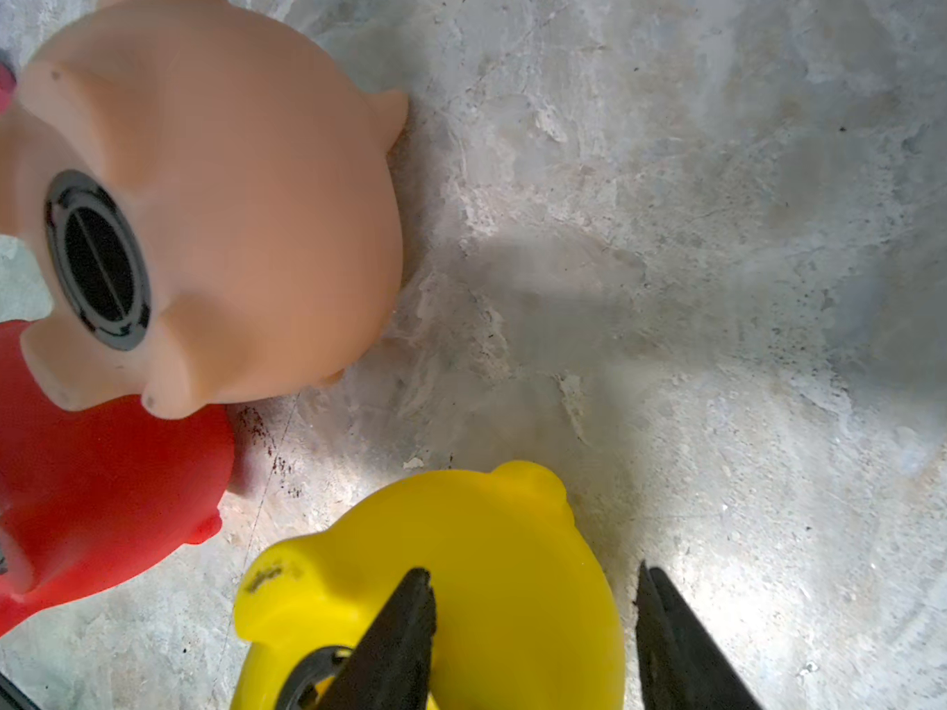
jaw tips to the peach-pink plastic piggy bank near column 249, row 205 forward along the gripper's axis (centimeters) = 5.2
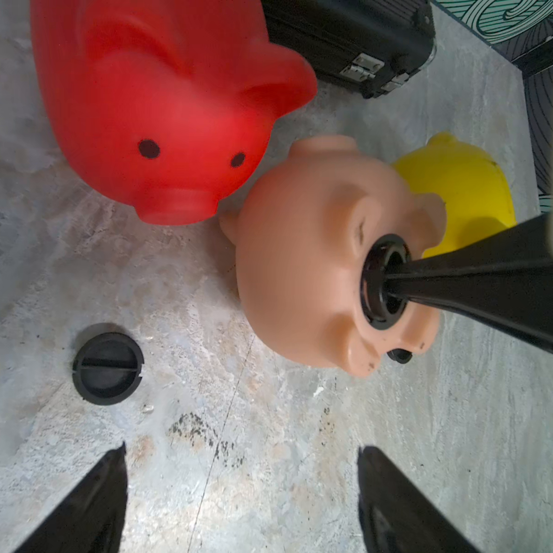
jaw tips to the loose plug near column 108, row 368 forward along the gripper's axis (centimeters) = 6.8
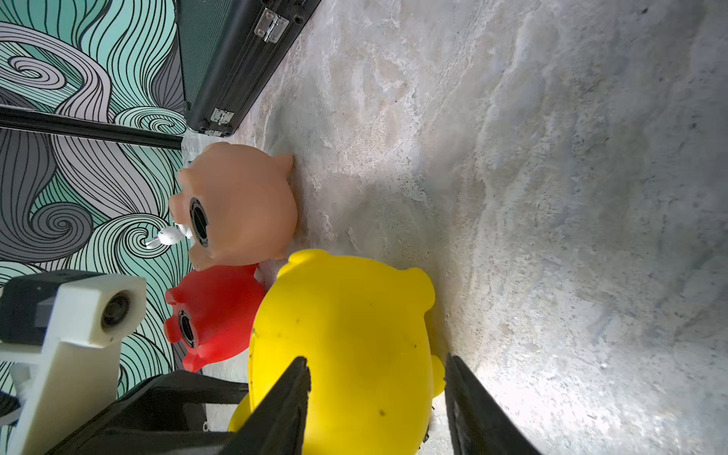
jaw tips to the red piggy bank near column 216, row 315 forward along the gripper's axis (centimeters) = 15.3
